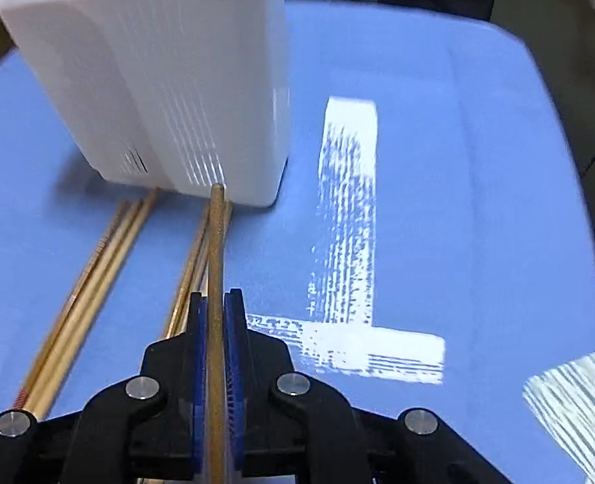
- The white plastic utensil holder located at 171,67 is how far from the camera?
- 163 mm.
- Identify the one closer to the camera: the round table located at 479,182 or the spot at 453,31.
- The round table located at 479,182.
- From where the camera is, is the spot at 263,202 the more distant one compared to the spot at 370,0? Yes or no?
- No.
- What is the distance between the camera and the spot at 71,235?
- 252 mm.
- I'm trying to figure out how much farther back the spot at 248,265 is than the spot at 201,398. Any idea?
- 163 mm.
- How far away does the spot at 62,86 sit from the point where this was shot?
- 184 mm.
